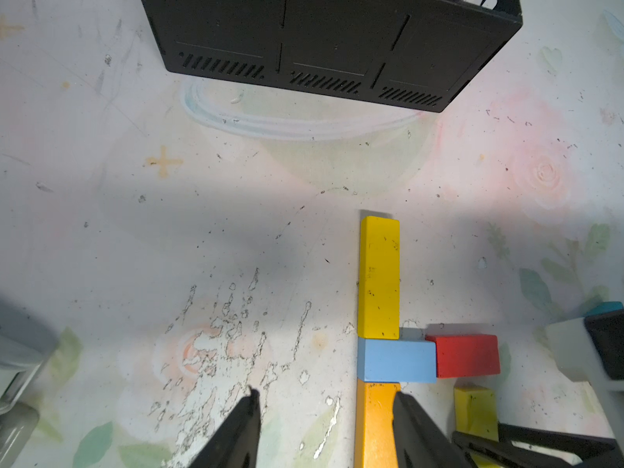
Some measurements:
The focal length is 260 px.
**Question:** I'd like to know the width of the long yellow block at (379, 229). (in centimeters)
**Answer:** 3.2 centimeters

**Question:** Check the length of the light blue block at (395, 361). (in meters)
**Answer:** 0.062 meters

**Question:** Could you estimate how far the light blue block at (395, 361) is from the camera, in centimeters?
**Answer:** 19.7 centimeters

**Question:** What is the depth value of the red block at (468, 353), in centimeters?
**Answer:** 21.3 centimeters

